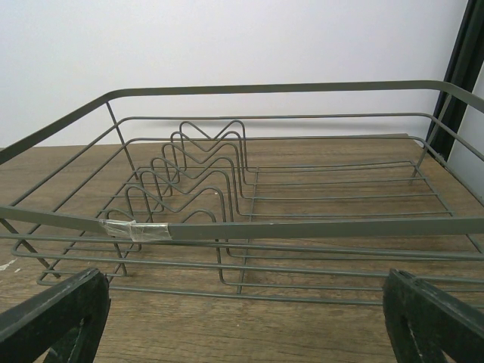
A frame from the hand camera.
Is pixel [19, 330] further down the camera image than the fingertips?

Yes.

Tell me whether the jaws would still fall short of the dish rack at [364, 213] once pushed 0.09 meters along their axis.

yes

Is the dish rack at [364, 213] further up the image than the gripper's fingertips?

Yes.

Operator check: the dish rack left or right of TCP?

Right, no doubt.

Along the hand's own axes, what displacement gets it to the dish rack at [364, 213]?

Go 0.131 meters to the right, 0.096 meters down and 0.206 meters forward.

